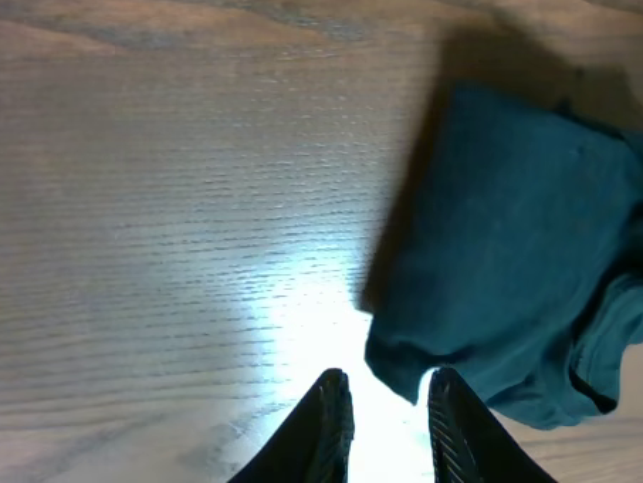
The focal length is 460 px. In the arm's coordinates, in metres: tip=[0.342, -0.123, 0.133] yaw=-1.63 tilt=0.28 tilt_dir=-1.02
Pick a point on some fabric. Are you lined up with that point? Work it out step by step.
Fabric: at (568, 243)
Spot straight below the gripper: (322, 213)
Offset right in the picture: about 0.107 m
Offset up in the picture: about -0.009 m
Picture right, in the arm's axes = (cos(yaw), sin(yaw)) = (cos(-1.63), sin(-1.63)) = (-0.059, -0.998)
Picture up, in the arm's axes = (-sin(yaw), cos(yaw)) = (0.998, -0.059)
Move = offset right * picture right + offset up * picture up = 0.107 * (-0.059, -0.998) + (-0.009) * (0.998, -0.059) = (-0.015, -0.106) m
New position = tip + move = (0.342, -0.123) + (-0.015, -0.106) = (0.327, -0.229) m
Distance to move = sqrt((-0.015)^2 + (-0.106)^2) = 0.107 m
Lined up (within 0.02 m)? 0.107 >= 0.02, so no
